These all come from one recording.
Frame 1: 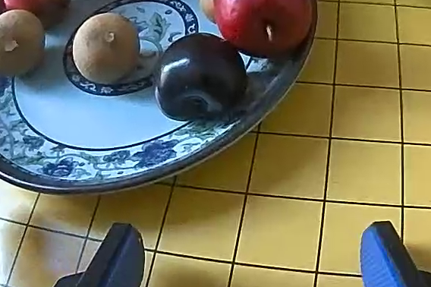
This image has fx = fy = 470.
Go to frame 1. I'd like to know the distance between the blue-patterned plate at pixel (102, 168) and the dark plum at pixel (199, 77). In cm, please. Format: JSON {"answer_cm": 4.2}
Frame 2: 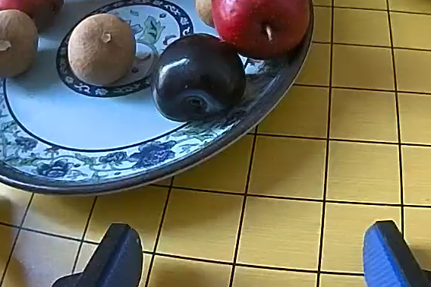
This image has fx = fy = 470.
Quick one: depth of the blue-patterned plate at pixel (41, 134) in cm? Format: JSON {"answer_cm": 15.2}
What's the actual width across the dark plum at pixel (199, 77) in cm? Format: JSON {"answer_cm": 2.8}
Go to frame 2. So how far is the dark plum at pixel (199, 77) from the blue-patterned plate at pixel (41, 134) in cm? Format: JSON {"answer_cm": 6.3}
